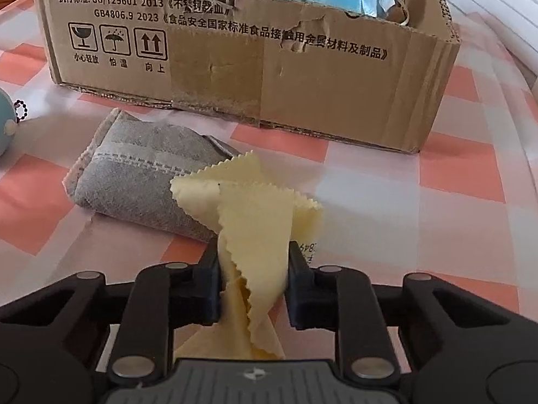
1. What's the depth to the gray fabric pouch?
189 mm
